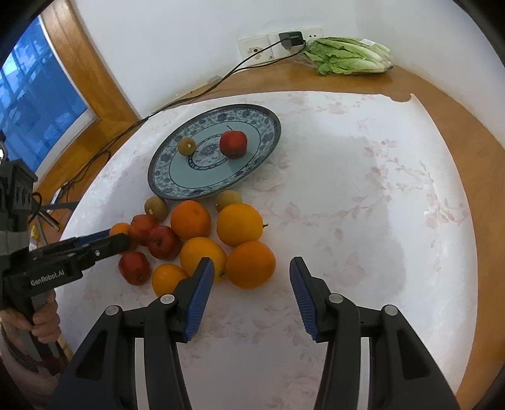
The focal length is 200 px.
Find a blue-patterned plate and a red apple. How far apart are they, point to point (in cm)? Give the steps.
Blue-patterned plate: at (158, 180), depth ≈ 22.0 cm
Red apple: at (233, 143), depth ≈ 19.1 cm
Difference in the image plane ≈ 10.1 cm
Depth difference = 22.0 - 19.1 = 2.9 cm
Distance = √(difference in the image plane² + depth difference²) = √(10.1² + 2.9²) = 10.5 cm
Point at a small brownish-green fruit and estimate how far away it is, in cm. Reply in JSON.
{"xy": [186, 146], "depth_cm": 22.7}
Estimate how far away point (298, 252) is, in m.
0.144
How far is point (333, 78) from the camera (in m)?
0.300
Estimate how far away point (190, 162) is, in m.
0.232
